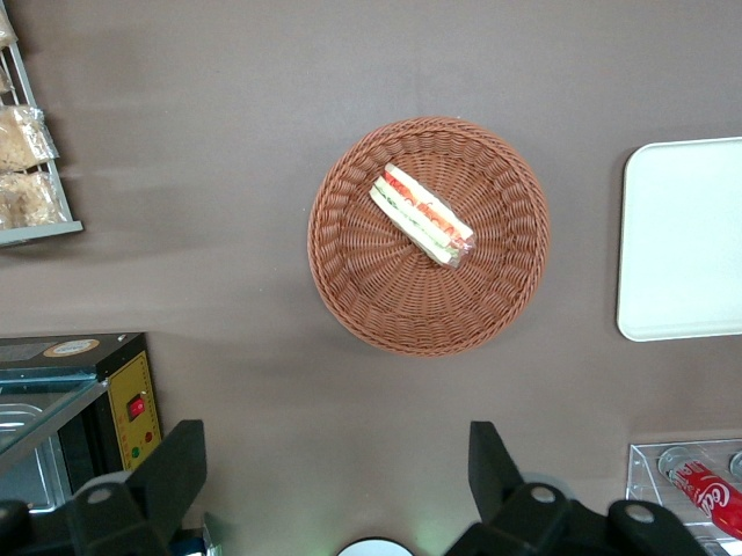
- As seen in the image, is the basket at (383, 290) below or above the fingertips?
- above
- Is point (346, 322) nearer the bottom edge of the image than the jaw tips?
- no
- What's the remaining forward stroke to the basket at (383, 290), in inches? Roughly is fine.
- ~17 inches
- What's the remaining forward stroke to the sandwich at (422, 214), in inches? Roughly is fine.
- ~14 inches
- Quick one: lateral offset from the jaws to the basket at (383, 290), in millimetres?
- right: 27 millimetres
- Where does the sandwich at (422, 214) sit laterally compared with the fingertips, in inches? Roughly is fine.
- right: 3 inches
